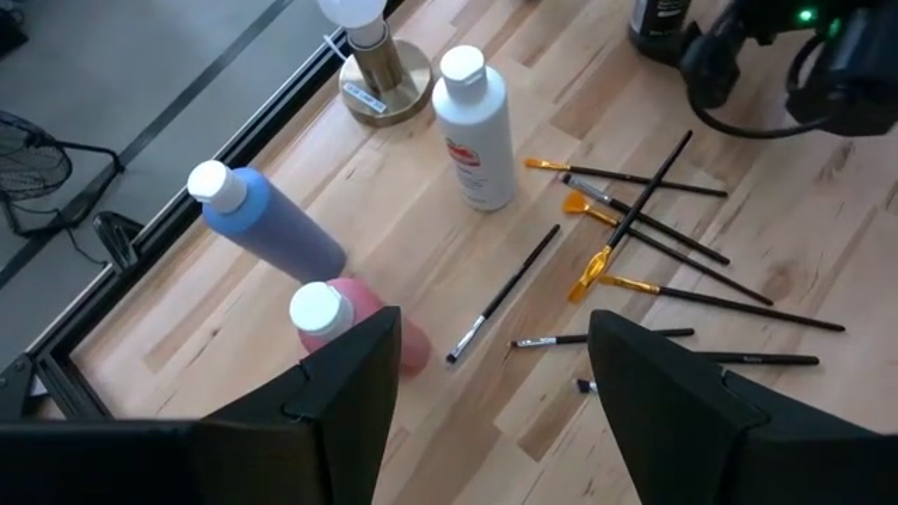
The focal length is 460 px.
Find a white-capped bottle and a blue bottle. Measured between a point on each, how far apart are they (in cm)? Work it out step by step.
White-capped bottle: pixel (469, 91), depth ~ 28.0 cm
Blue bottle: pixel (250, 215), depth ~ 29.7 cm
Offset across the image ~ 16.1 cm
Depth offset = 29.7 - 28.0 = 1.7 cm
Distance = sqrt(offset across the image**2 + depth offset**2) = sqrt(16.1**2 + 1.7**2) = 16.2 cm
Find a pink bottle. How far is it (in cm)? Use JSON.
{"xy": [334, 303], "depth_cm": 23.5}
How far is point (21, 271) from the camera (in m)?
1.585
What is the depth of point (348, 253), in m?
0.428
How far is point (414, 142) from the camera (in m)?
0.455
